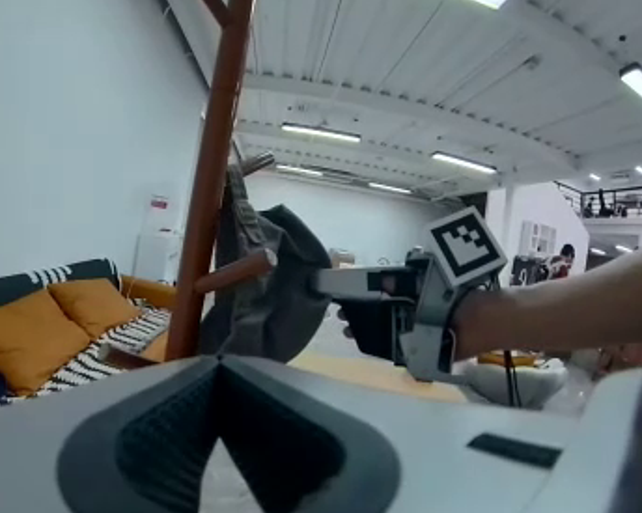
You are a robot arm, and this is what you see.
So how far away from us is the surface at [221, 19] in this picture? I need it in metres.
about 0.220 m
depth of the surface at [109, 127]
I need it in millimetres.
about 1228 mm
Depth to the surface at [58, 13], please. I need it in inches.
about 23.1 in
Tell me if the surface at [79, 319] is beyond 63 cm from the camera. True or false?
true
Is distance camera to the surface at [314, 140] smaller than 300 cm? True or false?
false
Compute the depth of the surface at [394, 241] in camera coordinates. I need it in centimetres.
about 515.4 cm
